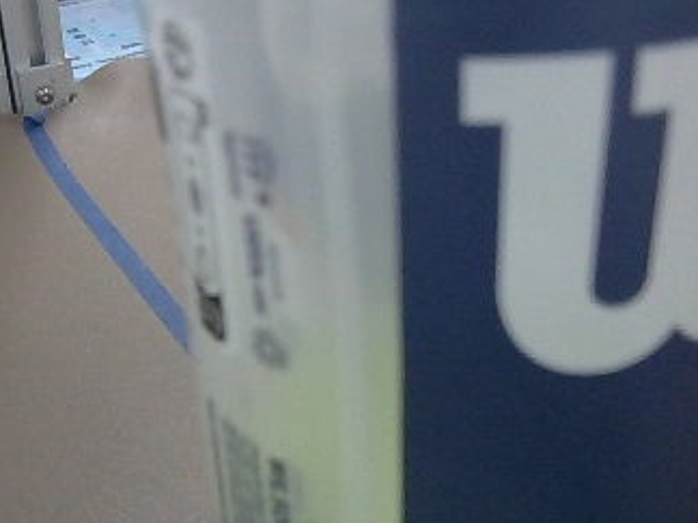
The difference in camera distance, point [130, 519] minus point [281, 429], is 18.1 centimeters.
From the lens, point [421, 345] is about 10.1 centimeters away.
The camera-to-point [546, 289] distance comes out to 10.0 centimeters.
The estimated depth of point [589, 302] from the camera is 10.2 centimeters.
